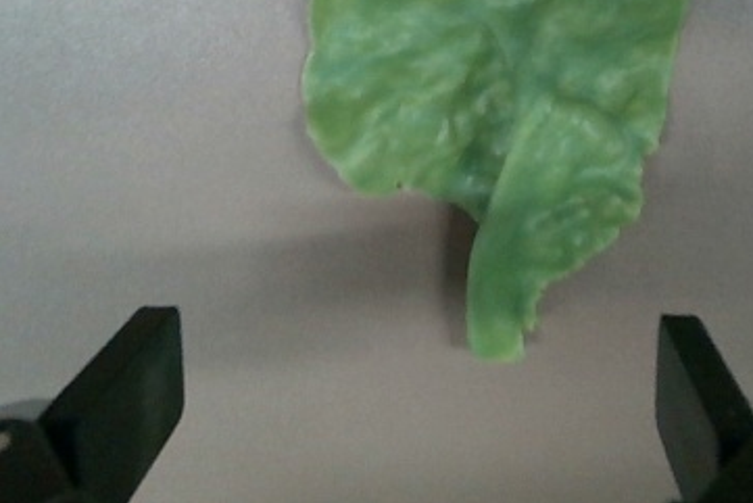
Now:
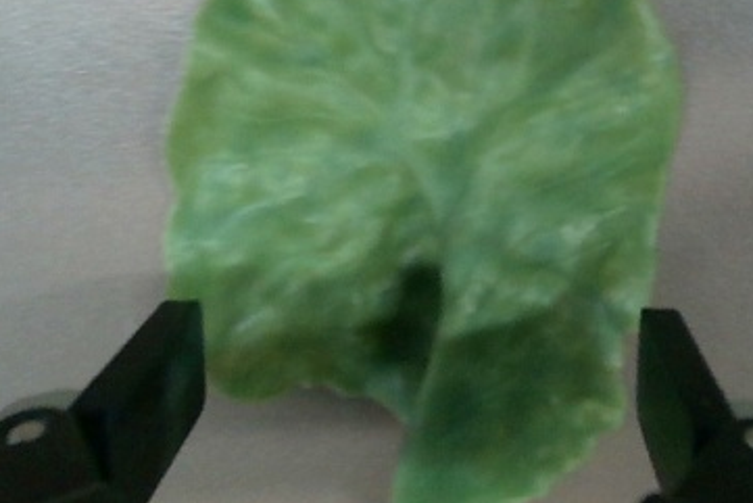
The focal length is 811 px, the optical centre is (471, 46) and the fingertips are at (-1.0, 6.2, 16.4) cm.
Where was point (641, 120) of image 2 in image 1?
out of view
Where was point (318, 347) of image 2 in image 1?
[417, 158]
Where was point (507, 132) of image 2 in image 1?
[561, 3]
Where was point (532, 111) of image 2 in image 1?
out of view
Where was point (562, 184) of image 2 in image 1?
[600, 43]
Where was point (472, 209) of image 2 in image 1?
[534, 57]
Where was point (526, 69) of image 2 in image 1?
out of view
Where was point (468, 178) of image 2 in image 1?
[532, 35]
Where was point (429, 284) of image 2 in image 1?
[500, 114]
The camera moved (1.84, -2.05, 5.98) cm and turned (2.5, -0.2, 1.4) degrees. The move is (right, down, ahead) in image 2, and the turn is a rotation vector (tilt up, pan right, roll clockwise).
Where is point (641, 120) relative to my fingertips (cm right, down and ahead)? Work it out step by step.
Match in image 1: out of view, so can't triangulate
Estimated depth ≈ 16.7 cm
Right of the camera = (x − centre x) × depth / focal length = (641 − 471) × 16.7 / 811 = 3.5 cm
Down from the camera = (y − centre y) × depth / focal length = (120 − 46) × 16.7 / 811 = 1.5 cm
Offset = (right, down, depth) − fingertips = (3.5, 1.5, 16.7) − (-1.0, 6.2, 16.4) = (4.5, -4.7, 0.3) cm
Between the fingers? no
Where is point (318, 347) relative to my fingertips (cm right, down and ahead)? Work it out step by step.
Match in image 1: (417, 158)
Lens distortion: small
With the camera's turn undone = (417, 158) rotated by (-2.5, 0.2, -1.4) degrees = (423, 196)
Parallax in y = 196 − 347 = -151 px
Pixels from centre = 196 − 46 = 150 px
Depth = (focal length × move down − pixels from centre × move ahead) / parallax = (811 × (-2.05) − 150 × 5.98) / (-151) = (-1662.55 − 897) / (-151) = -2559.55 / (-151) = 17.0 cm
Right of the camera = (x − centre x) × depth / focal length = (318 − 471) × 17.0 / 811 = -3.2 cm
Down from the camera = (y − centre y) × depth / focal length = (347 − 46) × 17.0 / 811 = 6.3 cm
Offset = (right, down, depth) − fingertips = (-3.2, 6.3, 17.0) − (-1.0, 6.2, 16.4) = (-2.2, 0.1, 0.6) cm
Between the fingers? maybe
